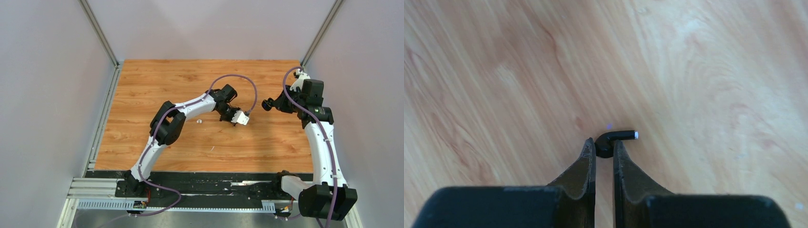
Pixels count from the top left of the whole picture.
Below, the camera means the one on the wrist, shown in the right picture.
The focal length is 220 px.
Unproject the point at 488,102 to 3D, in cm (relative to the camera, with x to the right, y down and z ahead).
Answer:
(-9.2, -0.9, 17.5)

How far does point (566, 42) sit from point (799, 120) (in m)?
0.15

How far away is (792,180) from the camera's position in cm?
13.1

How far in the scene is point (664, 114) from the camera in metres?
0.14

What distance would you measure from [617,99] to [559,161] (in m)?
0.07

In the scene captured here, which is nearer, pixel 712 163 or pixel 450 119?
pixel 712 163

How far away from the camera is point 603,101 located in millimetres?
152

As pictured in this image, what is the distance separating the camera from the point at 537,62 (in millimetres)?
159

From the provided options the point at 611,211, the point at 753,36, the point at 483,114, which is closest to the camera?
the point at 611,211

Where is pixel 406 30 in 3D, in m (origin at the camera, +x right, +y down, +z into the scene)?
(-0.164, -0.069, 0.183)

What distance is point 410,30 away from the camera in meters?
0.18

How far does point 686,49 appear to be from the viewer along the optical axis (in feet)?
0.44

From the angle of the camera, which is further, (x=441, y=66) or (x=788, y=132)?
(x=441, y=66)

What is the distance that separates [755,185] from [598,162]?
10.6cm

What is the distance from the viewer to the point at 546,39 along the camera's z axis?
15.5 cm

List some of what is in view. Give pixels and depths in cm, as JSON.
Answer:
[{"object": "small glossy black stemmed earbud", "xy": [618, 135], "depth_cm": 14.8}, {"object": "light wooden table", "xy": [705, 70], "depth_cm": 13.4}]

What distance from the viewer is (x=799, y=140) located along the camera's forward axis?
0.13 m
